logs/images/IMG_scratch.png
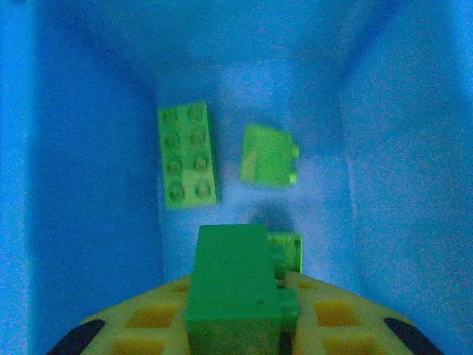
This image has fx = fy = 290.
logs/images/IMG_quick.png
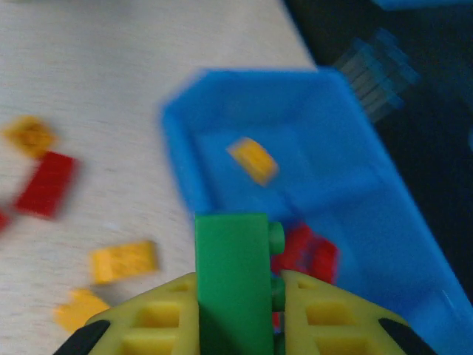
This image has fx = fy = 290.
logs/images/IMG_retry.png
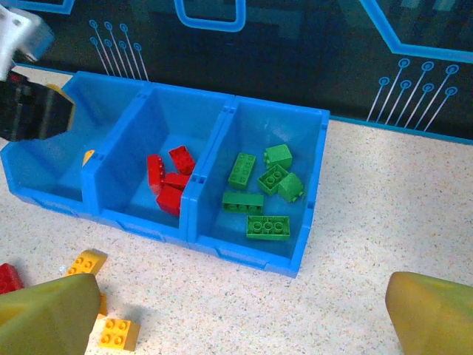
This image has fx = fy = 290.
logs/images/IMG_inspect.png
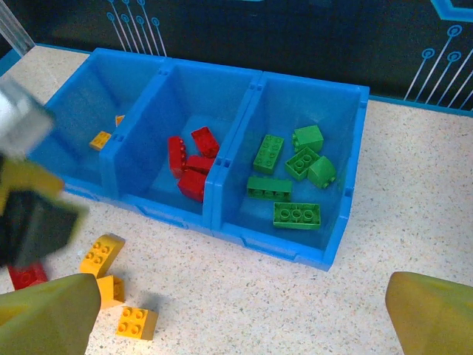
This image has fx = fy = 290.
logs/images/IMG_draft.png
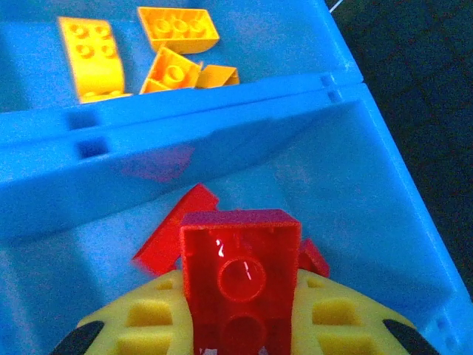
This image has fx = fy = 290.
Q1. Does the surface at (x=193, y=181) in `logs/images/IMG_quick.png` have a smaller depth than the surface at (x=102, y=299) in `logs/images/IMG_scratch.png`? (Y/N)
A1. N.

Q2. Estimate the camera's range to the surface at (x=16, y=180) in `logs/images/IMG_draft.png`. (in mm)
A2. 85 millimeters.

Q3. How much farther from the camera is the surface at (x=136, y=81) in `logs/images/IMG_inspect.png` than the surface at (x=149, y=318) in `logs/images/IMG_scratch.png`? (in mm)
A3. 450 millimeters.

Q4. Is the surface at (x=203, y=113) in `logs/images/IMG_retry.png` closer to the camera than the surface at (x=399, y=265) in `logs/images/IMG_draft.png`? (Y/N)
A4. N.

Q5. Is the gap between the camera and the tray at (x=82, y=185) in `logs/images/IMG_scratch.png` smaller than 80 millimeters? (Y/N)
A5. N.

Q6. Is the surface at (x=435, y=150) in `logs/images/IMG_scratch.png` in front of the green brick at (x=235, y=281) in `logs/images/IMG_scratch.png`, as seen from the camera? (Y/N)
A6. N.

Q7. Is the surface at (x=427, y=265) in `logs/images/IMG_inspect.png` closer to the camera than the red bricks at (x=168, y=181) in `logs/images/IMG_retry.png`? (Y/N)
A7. Y.

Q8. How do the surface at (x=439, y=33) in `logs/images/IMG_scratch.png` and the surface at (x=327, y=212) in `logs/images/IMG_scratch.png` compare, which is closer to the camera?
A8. The surface at (x=439, y=33) in `logs/images/IMG_scratch.png`.

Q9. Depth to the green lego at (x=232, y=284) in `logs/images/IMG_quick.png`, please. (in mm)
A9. 73 millimeters.

